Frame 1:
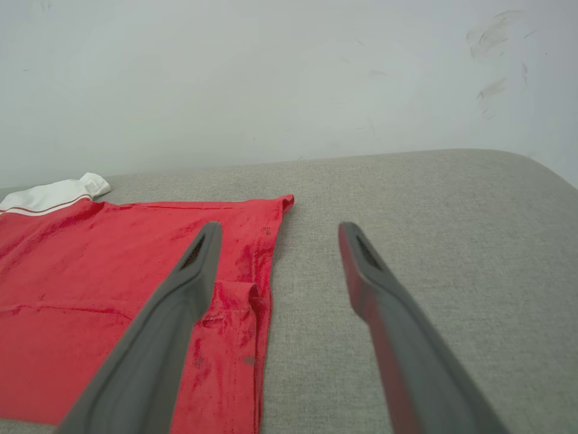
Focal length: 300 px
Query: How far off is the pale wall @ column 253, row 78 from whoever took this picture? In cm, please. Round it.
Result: 53 centimetres
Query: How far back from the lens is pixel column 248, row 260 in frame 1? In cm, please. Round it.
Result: 25 centimetres
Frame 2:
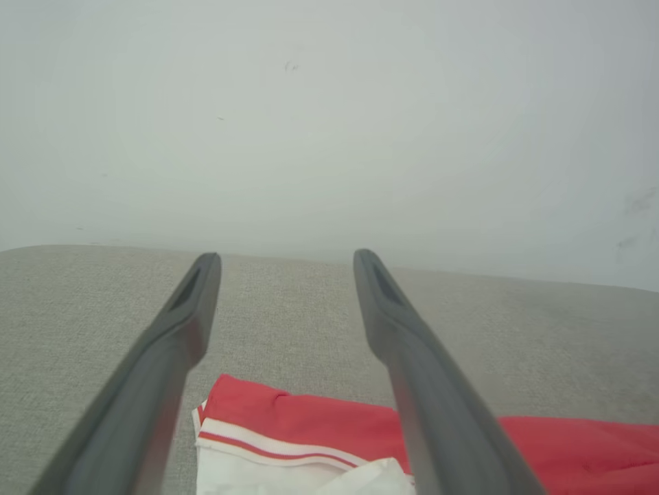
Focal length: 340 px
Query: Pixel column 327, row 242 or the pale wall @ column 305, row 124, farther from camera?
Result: Pixel column 327, row 242
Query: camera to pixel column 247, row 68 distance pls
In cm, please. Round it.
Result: 52 centimetres
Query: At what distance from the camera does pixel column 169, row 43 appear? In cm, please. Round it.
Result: 49 centimetres
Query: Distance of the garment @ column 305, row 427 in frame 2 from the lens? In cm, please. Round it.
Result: 25 centimetres
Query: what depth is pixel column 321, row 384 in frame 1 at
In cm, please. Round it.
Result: 19 centimetres
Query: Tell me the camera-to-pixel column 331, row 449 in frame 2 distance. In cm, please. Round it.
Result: 24 centimetres
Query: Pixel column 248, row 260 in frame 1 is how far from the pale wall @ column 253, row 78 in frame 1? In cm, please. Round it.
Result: 40 centimetres
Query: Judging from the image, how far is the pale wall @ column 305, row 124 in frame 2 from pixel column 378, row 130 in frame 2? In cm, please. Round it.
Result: 13 centimetres
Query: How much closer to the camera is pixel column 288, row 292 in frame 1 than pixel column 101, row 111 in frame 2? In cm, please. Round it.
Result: 28 centimetres
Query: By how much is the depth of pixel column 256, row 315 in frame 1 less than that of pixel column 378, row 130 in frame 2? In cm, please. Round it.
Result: 37 centimetres
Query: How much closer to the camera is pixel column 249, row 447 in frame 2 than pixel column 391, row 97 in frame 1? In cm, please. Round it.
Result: 31 centimetres
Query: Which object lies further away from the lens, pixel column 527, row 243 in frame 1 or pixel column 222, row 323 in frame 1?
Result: Pixel column 527, row 243 in frame 1
